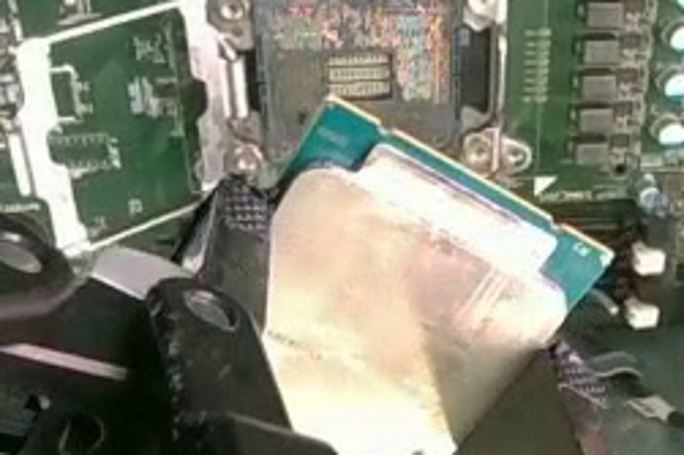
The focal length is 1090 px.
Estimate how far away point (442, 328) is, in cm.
14.8
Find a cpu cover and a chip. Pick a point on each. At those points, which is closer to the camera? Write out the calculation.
Cpu cover: pixel (96, 121), depth ≈ 32.7 cm
Chip: pixel (391, 276), depth ≈ 14.3 cm
Compare the depths: 14.3 < 32.7
Closer to the camera: chip
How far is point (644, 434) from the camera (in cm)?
32.7
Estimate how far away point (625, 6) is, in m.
0.302
